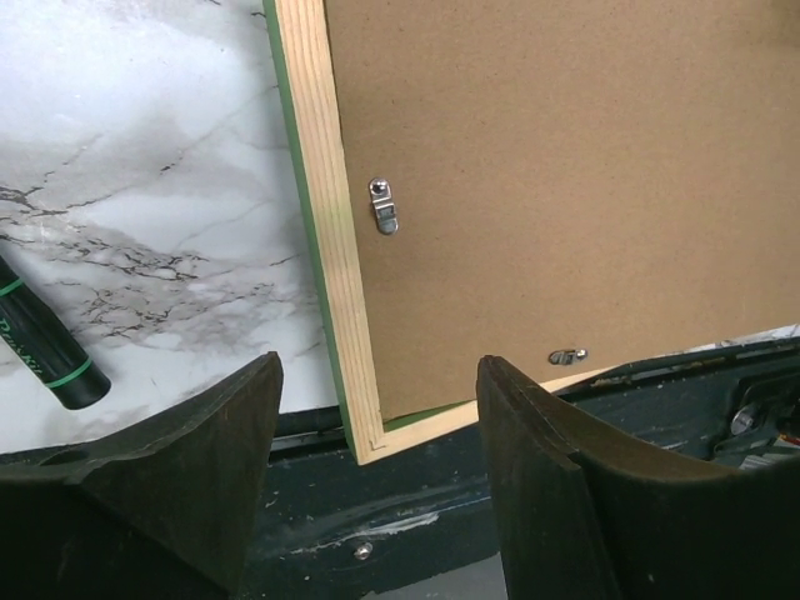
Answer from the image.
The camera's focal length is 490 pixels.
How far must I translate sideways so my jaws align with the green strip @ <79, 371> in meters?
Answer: left 0.109
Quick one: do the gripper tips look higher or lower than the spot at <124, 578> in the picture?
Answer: Higher
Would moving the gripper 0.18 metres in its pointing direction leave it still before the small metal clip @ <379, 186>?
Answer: No
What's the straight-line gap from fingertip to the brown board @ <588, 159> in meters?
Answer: 0.136
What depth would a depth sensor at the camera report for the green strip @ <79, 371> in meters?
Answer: 0.172
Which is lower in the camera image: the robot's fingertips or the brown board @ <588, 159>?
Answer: The robot's fingertips
